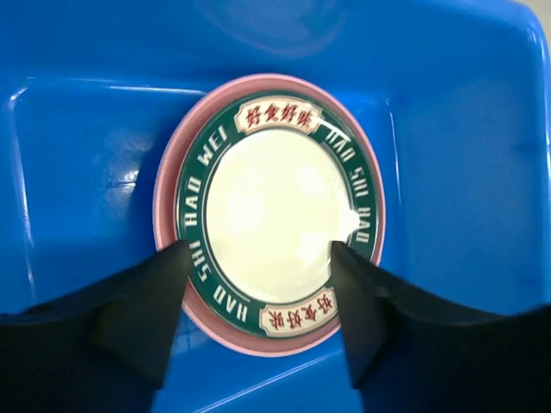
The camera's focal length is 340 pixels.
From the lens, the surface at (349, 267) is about 11.7 cm away.
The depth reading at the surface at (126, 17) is 15.6 cm.
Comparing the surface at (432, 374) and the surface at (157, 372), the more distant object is the surface at (157, 372).
